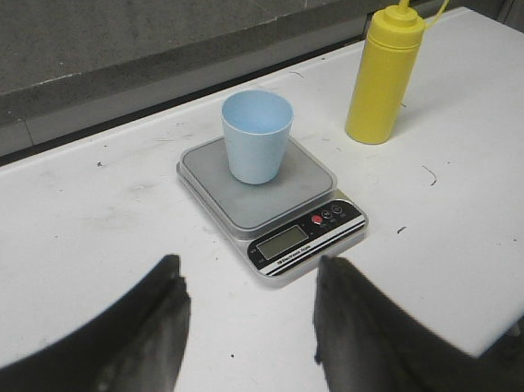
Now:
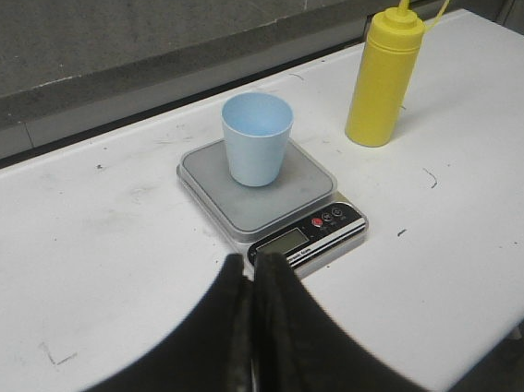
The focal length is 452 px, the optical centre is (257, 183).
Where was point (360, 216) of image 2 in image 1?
[360, 213]
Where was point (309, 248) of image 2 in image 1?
[308, 245]
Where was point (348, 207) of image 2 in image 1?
[348, 204]
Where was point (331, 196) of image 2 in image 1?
[331, 194]
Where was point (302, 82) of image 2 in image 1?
[302, 80]
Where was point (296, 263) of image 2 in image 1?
[295, 260]
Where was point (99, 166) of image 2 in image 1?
[99, 164]
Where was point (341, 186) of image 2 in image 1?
[341, 184]
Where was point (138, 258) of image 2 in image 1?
[138, 256]
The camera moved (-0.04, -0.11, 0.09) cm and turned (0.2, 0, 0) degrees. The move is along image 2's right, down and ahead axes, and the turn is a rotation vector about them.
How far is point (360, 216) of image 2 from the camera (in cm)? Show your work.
Same point in image 1: (360, 213)
Lens distortion: small
Corrected for the turn = (360, 213) rotated by (-0.2, 0, 0) degrees = (360, 215)
Parallax in y = 215 - 216 = -1 px, too small to triangulate
Depth by eye: about 50.0 cm
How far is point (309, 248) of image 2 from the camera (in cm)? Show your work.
Same point in image 1: (308, 245)
Lens distortion: small
Corrected for the turn = (308, 245) rotated by (-0.2, 0, 0) degrees = (308, 247)
Parallax in x = 308 - 309 = -1 px, too small to triangulate
Depth by eye: about 46.5 cm
